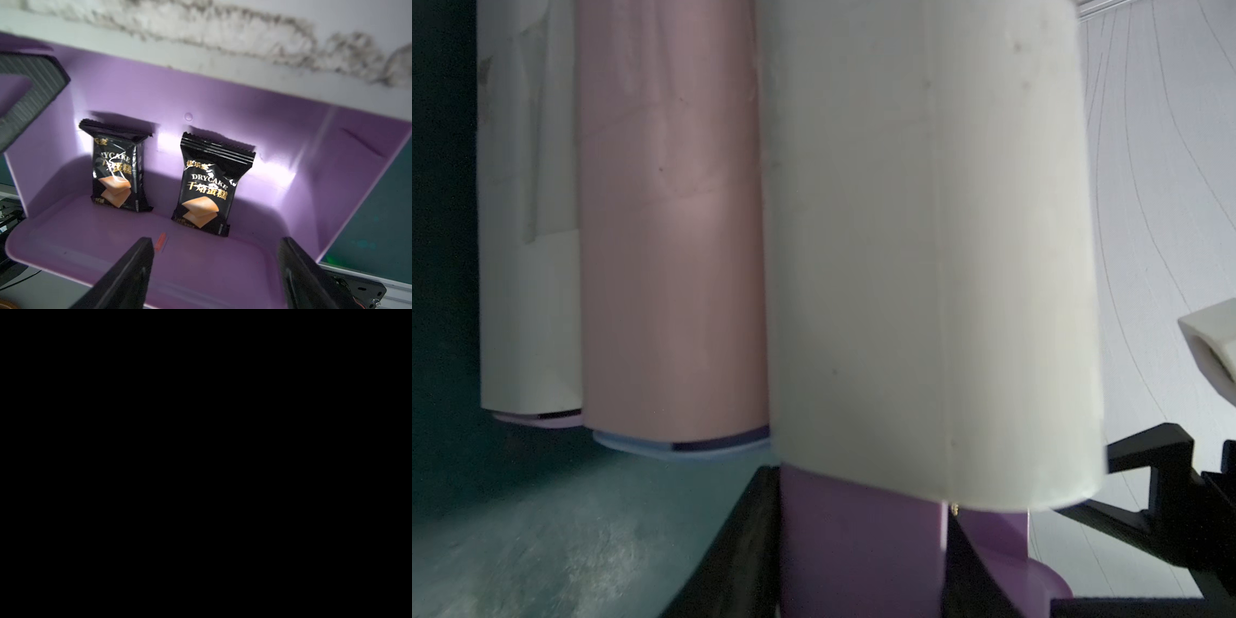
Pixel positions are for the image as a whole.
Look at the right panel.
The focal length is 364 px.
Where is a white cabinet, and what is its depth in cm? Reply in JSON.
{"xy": [921, 250], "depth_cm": 5.8}
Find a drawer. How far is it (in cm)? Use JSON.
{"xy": [837, 524], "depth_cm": 6.7}
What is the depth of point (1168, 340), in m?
0.574
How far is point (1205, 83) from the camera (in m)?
0.554
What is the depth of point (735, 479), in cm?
26.4
